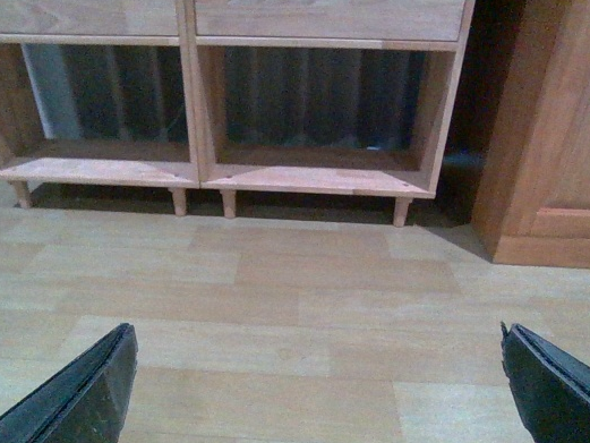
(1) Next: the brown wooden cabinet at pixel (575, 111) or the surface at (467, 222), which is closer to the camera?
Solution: The brown wooden cabinet at pixel (575, 111).
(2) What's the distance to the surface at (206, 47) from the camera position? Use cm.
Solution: 104.2 cm.
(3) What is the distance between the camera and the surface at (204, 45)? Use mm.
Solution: 992 mm.
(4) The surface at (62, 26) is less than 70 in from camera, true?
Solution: Yes.
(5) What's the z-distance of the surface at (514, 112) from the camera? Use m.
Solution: 0.963 m.
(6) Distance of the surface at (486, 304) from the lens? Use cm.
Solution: 93.8 cm.
